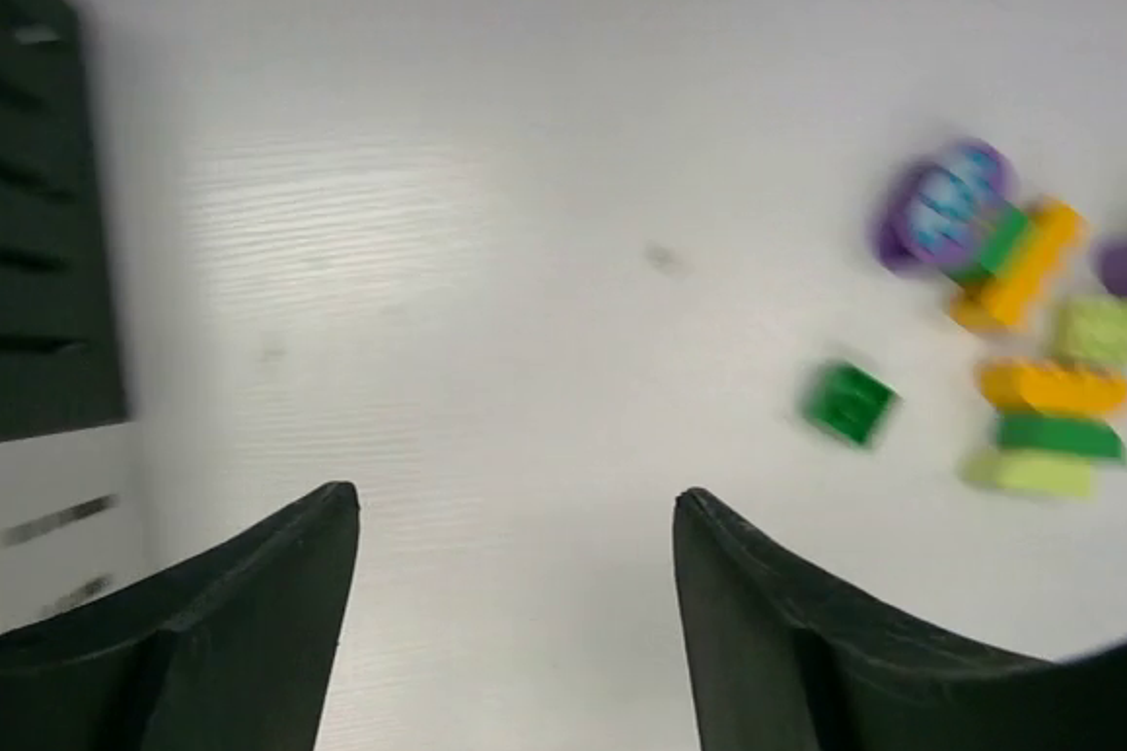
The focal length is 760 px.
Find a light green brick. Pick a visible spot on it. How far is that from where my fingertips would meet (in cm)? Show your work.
Where the fingertips would meet: at (508, 501), depth: about 14.9 cm
Light green brick: at (1100, 329), depth: about 37.1 cm
Ahead = object depth - fingertip depth = 37.1 - 14.9 = 22.2 cm
Right of the fingertips: about 28.4 cm
Down from the fingertips: about -5.9 cm
Distance = sqrt(ahead^2 + right^2 + down^2) = sqrt(22.2^2 + 28.4^2 + (-5.9)^2) = 36.5 cm
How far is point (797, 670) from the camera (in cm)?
7.7
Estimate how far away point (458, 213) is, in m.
0.362
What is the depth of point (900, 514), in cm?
38.9
